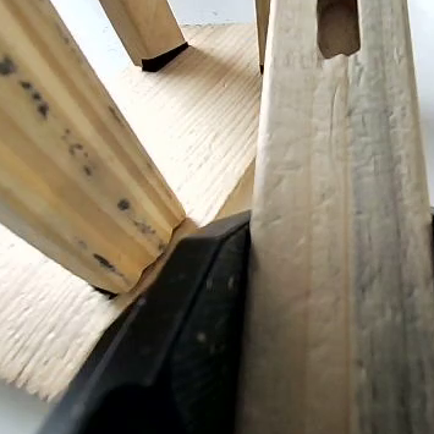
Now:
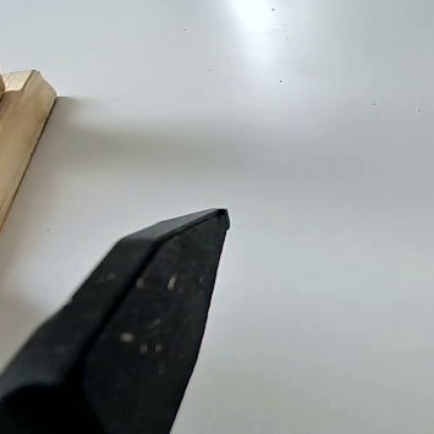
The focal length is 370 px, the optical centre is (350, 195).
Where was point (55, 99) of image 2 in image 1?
hidden
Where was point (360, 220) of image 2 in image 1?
out of view
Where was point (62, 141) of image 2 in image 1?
hidden
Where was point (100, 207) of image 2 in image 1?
hidden
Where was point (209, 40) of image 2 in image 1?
out of view
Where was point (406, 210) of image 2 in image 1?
out of view
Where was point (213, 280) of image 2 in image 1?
on the gripper
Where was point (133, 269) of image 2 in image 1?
on the gripper
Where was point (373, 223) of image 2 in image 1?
out of view
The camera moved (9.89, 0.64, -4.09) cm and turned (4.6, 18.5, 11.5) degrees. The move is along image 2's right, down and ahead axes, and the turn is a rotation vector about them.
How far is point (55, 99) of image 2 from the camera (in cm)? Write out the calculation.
Match in image 1: hidden, so can't triangulate
Estimated depth ≈ 29.5 cm
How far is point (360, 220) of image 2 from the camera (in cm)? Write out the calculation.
Match in image 1: out of view, so can't triangulate
Estimated depth ≈ 18.8 cm
